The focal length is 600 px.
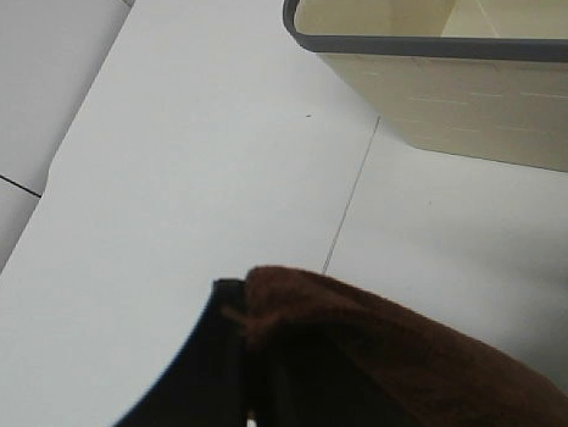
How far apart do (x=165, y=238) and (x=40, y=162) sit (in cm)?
36.9

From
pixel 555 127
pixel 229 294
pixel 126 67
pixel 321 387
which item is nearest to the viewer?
pixel 321 387

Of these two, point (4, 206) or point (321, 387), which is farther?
point (4, 206)

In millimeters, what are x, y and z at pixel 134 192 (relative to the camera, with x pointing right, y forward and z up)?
(-213, 847, 30)

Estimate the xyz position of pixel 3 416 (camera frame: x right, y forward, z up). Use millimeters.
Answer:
(-372, 806, -268)

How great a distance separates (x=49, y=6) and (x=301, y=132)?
1.779 ft

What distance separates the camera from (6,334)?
2.867ft

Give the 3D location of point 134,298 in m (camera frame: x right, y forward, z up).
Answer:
(-0.188, 0.760, -0.106)

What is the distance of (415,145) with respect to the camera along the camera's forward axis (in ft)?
2.014

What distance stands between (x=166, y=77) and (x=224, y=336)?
2.883 ft

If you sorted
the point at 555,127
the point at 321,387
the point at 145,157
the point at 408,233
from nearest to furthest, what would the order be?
the point at 321,387 → the point at 555,127 → the point at 408,233 → the point at 145,157

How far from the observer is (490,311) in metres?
0.521

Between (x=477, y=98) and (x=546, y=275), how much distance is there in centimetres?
16.0

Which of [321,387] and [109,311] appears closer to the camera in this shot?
[321,387]

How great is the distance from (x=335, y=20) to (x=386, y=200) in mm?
189

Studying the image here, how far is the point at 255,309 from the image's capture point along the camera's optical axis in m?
0.103

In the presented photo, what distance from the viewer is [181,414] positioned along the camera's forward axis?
74mm

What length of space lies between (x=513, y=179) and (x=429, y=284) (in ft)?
0.394

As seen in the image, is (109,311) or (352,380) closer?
(352,380)

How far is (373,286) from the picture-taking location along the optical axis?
587 mm

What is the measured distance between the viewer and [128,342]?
0.734 meters

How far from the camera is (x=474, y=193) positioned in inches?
22.40

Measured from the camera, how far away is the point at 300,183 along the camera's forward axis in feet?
2.255
